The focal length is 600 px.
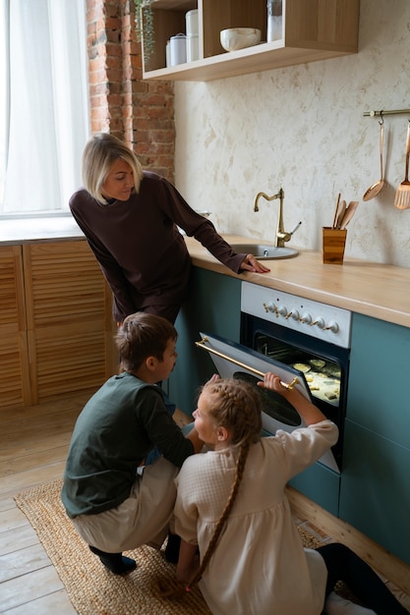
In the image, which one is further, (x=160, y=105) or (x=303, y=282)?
(x=160, y=105)

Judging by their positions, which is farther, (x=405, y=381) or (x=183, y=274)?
(x=183, y=274)

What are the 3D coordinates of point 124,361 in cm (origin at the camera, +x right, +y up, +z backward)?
(-24, -16, -177)

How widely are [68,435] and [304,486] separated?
1.19 metres

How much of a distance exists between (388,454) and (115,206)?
4.26 ft

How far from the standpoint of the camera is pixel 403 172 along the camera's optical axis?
6.96ft

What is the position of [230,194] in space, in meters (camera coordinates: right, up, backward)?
(0.13, 0.57, -3.05)

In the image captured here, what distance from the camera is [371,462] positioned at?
1.78 meters

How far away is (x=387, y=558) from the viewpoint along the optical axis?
1846 millimetres

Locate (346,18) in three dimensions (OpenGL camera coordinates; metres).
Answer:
(0.51, 1.03, -2.15)

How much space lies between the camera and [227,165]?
303cm

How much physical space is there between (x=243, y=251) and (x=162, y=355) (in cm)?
110

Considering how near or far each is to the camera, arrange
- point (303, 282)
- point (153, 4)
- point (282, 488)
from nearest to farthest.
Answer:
point (282, 488) → point (303, 282) → point (153, 4)

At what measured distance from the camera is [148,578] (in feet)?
6.08

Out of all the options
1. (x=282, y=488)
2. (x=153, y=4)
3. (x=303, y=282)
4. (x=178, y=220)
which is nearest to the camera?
(x=282, y=488)

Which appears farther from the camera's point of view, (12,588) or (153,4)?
(153,4)

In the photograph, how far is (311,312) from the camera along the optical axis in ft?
6.24

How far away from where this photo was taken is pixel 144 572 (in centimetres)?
188

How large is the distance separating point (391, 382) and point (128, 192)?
115 centimetres

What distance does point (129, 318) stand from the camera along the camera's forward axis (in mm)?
1814

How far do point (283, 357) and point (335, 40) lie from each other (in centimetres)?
115

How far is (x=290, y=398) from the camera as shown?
180 centimetres

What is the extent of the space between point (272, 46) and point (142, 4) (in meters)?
1.08
